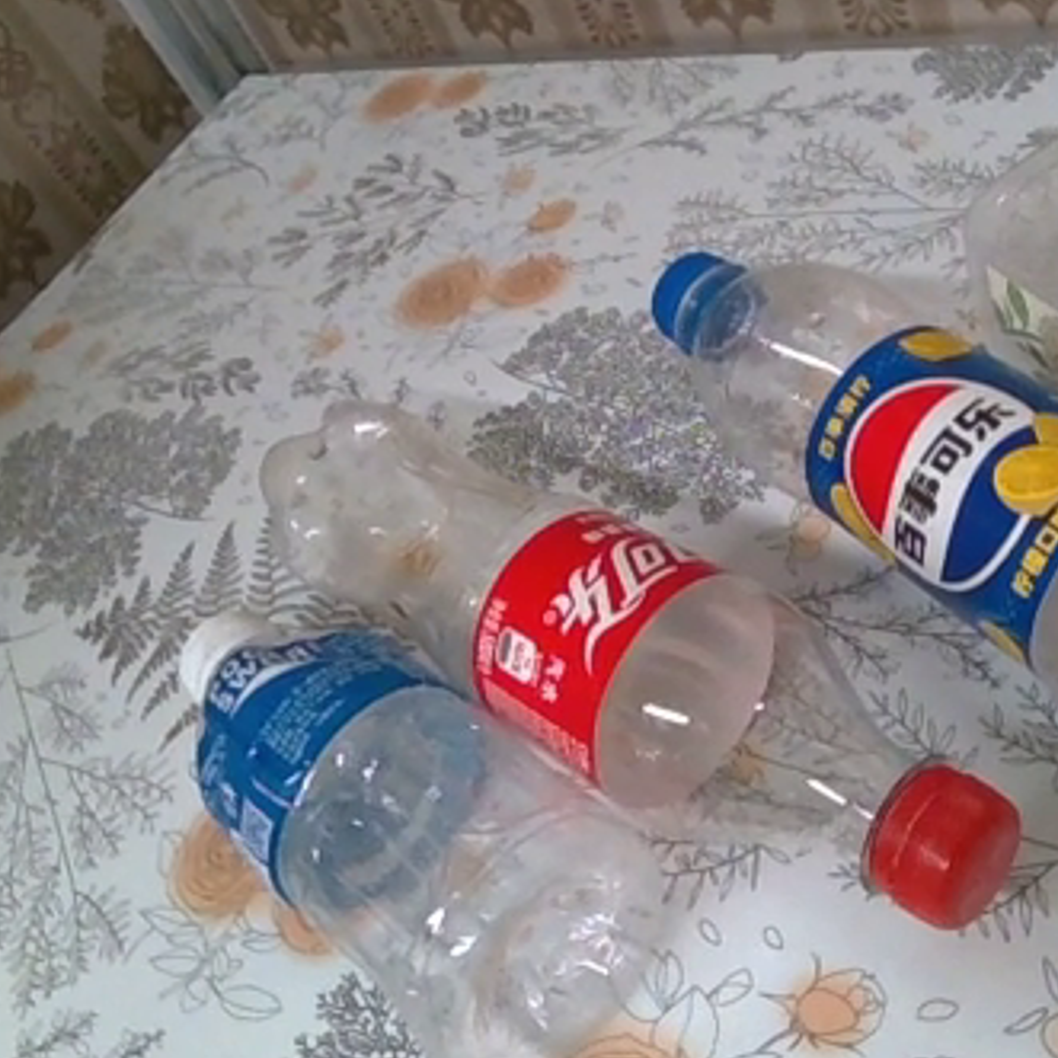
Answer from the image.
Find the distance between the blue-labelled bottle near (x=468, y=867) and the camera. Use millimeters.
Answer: 278 mm
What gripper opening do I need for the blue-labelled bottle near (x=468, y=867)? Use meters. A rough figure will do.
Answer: 0.06 m
